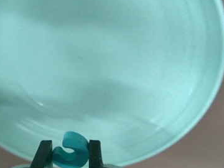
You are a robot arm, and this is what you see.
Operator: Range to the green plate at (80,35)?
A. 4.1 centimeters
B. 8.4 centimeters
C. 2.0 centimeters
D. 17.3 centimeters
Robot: D.
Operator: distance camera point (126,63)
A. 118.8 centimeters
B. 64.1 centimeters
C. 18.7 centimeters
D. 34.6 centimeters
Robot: C.
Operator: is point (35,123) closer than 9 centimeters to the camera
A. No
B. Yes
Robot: A.
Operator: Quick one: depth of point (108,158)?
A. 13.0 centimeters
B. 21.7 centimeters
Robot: B.
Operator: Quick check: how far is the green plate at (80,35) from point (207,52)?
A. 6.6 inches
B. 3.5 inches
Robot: B.
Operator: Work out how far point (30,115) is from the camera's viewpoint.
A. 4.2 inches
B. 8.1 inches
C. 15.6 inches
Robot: B.
